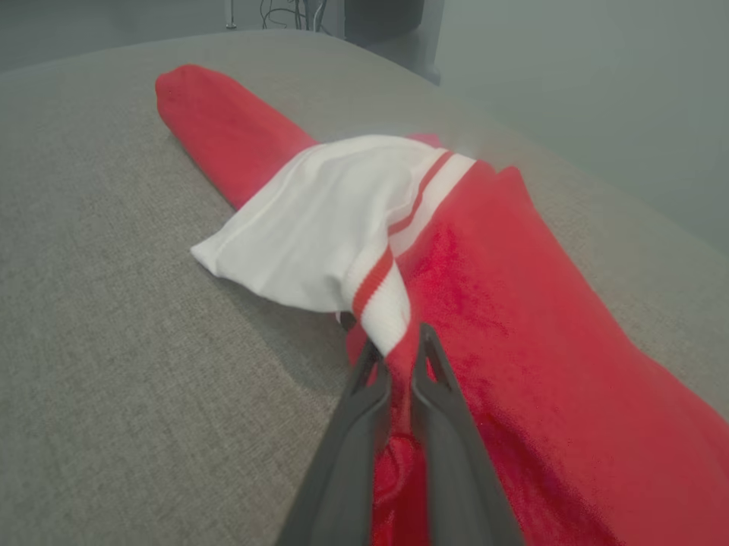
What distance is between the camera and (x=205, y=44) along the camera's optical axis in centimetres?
35.1

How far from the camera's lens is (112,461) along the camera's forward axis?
12.6 centimetres

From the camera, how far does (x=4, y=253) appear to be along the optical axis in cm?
17.6

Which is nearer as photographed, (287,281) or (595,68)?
(287,281)

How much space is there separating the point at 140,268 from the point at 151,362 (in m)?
0.05

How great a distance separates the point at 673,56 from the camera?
1.292ft

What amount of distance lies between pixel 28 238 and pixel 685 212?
635mm

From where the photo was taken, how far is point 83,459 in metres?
0.13

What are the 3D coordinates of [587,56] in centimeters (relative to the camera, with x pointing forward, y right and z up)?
(47.1, 29.9, 29.2)

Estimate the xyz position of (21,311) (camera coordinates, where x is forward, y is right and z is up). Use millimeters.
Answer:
(158, -139, -16)

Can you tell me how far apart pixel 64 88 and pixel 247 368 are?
27.0cm

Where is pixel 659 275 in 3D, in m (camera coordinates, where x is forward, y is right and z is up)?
(0.209, 0.177, -0.002)

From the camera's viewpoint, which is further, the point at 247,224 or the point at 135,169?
the point at 135,169

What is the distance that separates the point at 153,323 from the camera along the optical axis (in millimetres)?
156

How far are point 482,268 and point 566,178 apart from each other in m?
0.18

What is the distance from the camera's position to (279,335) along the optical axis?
0.15 m

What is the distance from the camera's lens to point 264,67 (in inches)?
12.80

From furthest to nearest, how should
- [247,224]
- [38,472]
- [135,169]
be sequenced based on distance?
[135,169]
[247,224]
[38,472]

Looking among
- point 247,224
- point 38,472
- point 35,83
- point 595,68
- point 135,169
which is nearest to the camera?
point 38,472

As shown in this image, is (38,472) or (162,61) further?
(162,61)

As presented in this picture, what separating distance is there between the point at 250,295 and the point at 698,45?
0.54 meters

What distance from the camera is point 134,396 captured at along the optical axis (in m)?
0.14

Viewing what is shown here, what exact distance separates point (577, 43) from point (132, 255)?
0.58 meters
